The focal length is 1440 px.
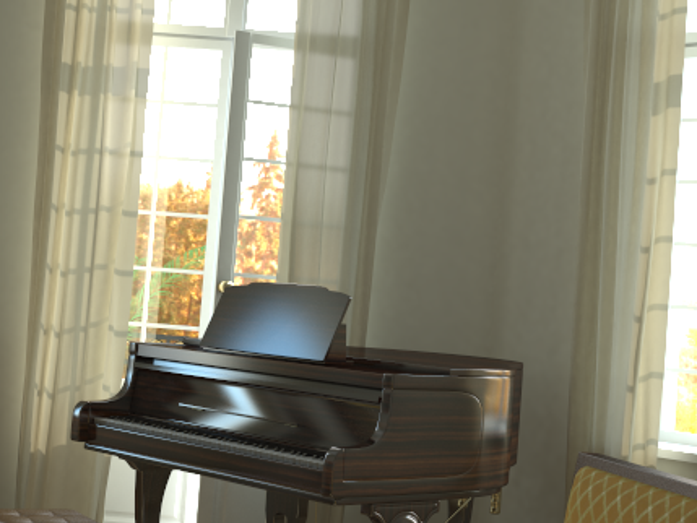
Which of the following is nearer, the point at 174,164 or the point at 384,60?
the point at 384,60

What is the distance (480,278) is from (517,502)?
109cm

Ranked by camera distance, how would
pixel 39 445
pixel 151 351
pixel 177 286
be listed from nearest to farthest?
1. pixel 151 351
2. pixel 39 445
3. pixel 177 286

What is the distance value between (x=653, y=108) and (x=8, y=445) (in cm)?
348

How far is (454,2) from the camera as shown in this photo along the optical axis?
7.13 metres

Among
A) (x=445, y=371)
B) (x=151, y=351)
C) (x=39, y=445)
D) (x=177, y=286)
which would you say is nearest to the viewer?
(x=445, y=371)

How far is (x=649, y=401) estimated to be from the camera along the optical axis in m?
6.21

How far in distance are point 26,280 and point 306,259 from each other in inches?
55.8

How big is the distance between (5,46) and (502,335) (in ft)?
9.37

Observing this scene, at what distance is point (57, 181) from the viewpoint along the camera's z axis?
6.94 metres

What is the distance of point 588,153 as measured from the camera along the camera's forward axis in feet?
21.2

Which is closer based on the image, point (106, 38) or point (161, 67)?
point (106, 38)

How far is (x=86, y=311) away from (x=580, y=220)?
7.82 ft

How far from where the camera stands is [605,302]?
6433mm

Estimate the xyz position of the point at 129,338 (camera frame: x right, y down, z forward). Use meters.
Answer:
(-1.13, 0.40, 7.41)

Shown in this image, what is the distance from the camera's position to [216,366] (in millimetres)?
5502

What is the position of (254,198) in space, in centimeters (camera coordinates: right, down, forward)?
(-47, -31, 719)

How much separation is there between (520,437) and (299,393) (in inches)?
79.7

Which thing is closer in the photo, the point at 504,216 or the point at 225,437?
the point at 225,437

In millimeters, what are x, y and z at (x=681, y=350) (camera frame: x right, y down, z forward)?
(1525, 404, 6683)

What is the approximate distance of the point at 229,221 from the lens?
23.3 feet

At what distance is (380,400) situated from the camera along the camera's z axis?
4.87m

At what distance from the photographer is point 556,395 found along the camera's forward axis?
6774 mm
